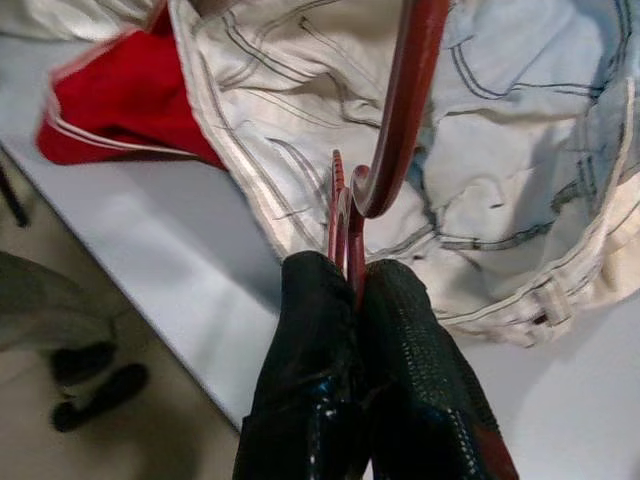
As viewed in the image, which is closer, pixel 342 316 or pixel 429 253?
pixel 342 316

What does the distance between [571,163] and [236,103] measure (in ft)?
0.75

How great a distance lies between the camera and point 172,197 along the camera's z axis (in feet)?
0.93

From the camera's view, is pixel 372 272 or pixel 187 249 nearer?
pixel 372 272

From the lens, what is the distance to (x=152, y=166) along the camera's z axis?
294mm

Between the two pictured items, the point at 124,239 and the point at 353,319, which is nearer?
the point at 353,319

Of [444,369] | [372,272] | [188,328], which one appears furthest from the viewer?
[188,328]

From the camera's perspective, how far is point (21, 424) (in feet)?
2.62

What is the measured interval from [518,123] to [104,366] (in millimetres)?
903

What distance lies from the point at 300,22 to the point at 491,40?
0.475 feet

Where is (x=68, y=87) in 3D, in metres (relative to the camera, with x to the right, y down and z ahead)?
(-0.180, -0.109, 0.293)

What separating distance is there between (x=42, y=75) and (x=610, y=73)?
408mm

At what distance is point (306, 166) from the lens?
0.922ft

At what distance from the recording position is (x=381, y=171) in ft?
0.21

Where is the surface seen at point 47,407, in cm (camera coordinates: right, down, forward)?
(-54.3, 33.9, 81.8)

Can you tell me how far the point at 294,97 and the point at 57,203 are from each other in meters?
0.18

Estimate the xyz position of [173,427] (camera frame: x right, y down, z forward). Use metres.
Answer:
(-0.300, 0.391, 0.840)

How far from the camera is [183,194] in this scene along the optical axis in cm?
28.7

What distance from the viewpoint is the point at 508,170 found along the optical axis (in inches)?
11.10

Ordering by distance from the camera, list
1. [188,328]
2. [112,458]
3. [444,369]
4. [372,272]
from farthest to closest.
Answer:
1. [112,458]
2. [188,328]
3. [372,272]
4. [444,369]

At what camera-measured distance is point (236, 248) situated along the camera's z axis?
0.901 feet

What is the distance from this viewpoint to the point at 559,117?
27.6 centimetres
